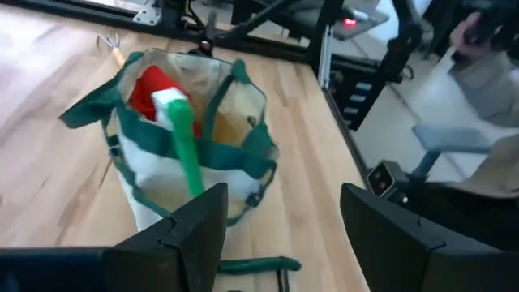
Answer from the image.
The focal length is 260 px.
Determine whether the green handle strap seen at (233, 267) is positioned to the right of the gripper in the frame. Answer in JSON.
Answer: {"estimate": false}
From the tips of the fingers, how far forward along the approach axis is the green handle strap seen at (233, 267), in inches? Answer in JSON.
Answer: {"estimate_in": 4.2}
